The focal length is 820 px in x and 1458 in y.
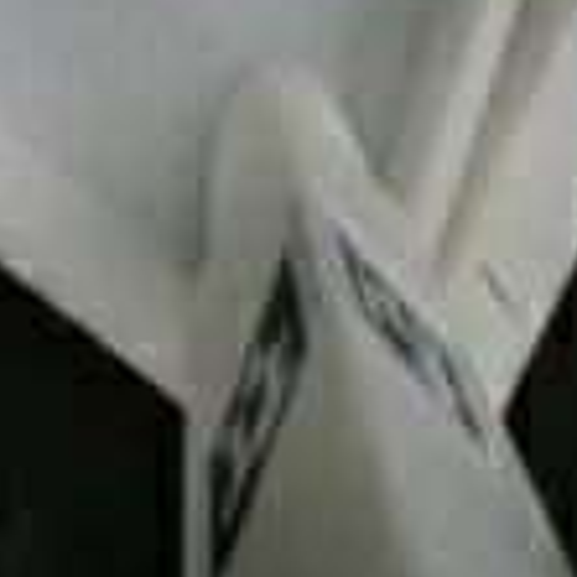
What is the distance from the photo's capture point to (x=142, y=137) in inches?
7.07

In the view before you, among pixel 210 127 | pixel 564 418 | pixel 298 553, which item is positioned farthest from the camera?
pixel 564 418

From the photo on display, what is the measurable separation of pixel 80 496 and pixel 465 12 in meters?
0.11

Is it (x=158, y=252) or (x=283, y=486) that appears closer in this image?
(x=283, y=486)

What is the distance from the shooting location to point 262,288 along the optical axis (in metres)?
0.11

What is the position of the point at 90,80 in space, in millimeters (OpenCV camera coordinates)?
(-42, -25, 176)

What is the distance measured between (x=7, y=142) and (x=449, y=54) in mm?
91

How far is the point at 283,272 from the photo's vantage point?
109 millimetres

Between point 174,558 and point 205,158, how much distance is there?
5.7cm

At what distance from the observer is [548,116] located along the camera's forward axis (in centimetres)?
16.1

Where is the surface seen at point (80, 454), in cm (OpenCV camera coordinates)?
(-4.7, 2.1, 19.3)

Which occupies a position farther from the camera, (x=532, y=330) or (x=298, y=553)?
(x=532, y=330)

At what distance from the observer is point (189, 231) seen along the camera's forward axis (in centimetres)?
18.5

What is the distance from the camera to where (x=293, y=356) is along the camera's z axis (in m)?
0.10

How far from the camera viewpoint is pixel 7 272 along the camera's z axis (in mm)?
183

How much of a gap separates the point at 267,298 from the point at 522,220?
75mm

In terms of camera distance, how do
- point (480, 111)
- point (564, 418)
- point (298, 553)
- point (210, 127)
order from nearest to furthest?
point (298, 553)
point (480, 111)
point (210, 127)
point (564, 418)

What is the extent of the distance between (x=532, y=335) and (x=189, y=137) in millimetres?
77

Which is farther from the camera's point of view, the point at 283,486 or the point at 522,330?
the point at 522,330

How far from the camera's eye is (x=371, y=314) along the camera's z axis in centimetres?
9.7

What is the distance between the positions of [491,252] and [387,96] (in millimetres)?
34

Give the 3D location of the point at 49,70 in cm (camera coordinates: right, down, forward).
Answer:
(-5.0, -2.6, 17.4)

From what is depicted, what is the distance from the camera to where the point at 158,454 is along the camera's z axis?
196 mm
